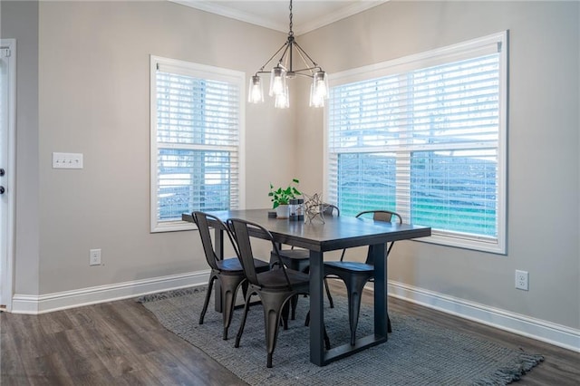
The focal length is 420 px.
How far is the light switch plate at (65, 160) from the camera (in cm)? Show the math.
Edges: (52, 160), (83, 161)
Actual size ≈ 25.2 cm
Apparent size = √((83 − 52)² + (161 − 160)²) = 31 px
Distance = focal length × actual size ÷ apparent size = 420 × 25.2 ÷ 31 = 341.4 cm
